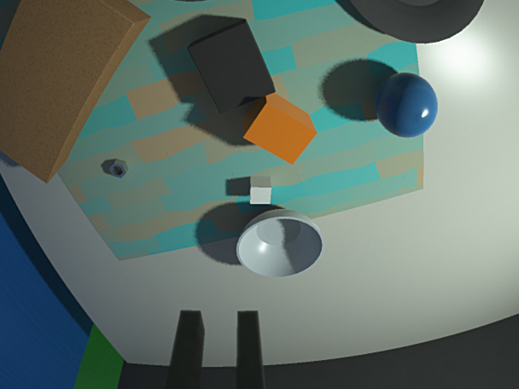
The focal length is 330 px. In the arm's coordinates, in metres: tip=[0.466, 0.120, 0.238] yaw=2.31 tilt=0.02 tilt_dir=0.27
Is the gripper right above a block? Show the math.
Block: at (278, 127)
Going straight down, the gripper lands at: (237, 96)
Offset right in the picture ≈ 0.038 m
Offset up in the picture ≈ -0.025 m
Picture right, in the arm's axes = (cos(yaw), sin(yaw)) = (cos(2.31), sin(2.31)) = (-0.674, 0.739)
Picture up, in the arm's axes = (-sin(yaw), cos(yaw)) = (-0.739, -0.674)
Move = offset right × picture right + offset up × picture up = 0.038 × (-0.674, 0.739) + (-0.025) × (-0.739, -0.674) = (-0.007, 0.045) m
Goal = tip + move = (0.466, 0.120) + (-0.007, 0.045) = (0.459, 0.165) m
Length of the move = √((-0.007)² + 0.045²) = 0.046 m
Lined up (within 0.02 m)? 0.046 ≥ 0.02, so no
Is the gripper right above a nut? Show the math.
Nut: at (115, 171)
Going straight down, the gripper lands at: (237, 96)
Offset right in the picture ≈ -0.152 m
Offset up in the picture ≈ -0.096 m
Picture right, in the arm's axes = (cos(yaw), sin(yaw)) = (cos(2.31), sin(2.31)) = (-0.674, 0.739)
Picture up, in the arm's axes = (-sin(yaw), cos(yaw)) = (-0.739, -0.674)
Move = offset right × picture right + offset up × picture up = -0.152 × (-0.674, 0.739) + (-0.096) × (-0.739, -0.674) = (0.173, -0.048) m
Goal = tip + move = (0.466, 0.120) + (0.173, -0.048) = (0.639, 0.072) m
Length of the move = √(0.173² + (-0.048)²) = 0.180 m
Lined up (within 0.02 m)? 0.180 ≥ 0.02, so no
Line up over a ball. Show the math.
Ball: at (406, 105)
Going straight down, the gripper lands at: (237, 96)
Offset right in the picture ≈ 0.155 m
Offset up in the picture ≈ 0.006 m (measured parallel to the ground, though from here the point appears below the landing spot)
Picture right, in the arm's axes = (cos(yaw), sin(yaw)) = (cos(2.31), sin(2.31)) = (-0.674, 0.739)
Picture up, in the arm's axes = (-sin(yaw), cos(yaw)) = (-0.739, -0.674)
Move = offset right × picture right + offset up × picture up = 0.155 × (-0.674, 0.739) + 0.006 × (-0.739, -0.674) = (-0.109, 0.111) m
Goal = tip + move = (0.466, 0.120) + (-0.109, 0.111) = (0.357, 0.231) m
Length of the move = √((-0.109)² + 0.111²) = 0.156 m
Lined up already (within 0.02 m)? 0.156 ≥ 0.02, so no
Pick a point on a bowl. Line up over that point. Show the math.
Bowl: at (280, 244)
Going straight down, the gripper lands at: (237, 96)
Offset right in the picture ≈ 0.051 m
Offset up in the picture ≈ -0.218 m
Picture right, in the arm's axes = (cos(yaw), sin(yaw)) = (cos(2.31), sin(2.31)) = (-0.674, 0.739)
Picture up, in the arm's axes = (-sin(yaw), cos(yaw)) = (-0.739, -0.674)
Move = offset right × picture right + offset up × picture up = 0.051 × (-0.674, 0.739) + (-0.218) × (-0.739, -0.674) = (0.127, 0.185) m
Goal = tip + move = (0.466, 0.120) + (0.127, 0.185) = (0.593, 0.305) m
Length of the move = √(0.127² + 0.185²) = 0.224 m
Lined up already (within 0.02 m)? 0.224 ≥ 0.02, so no
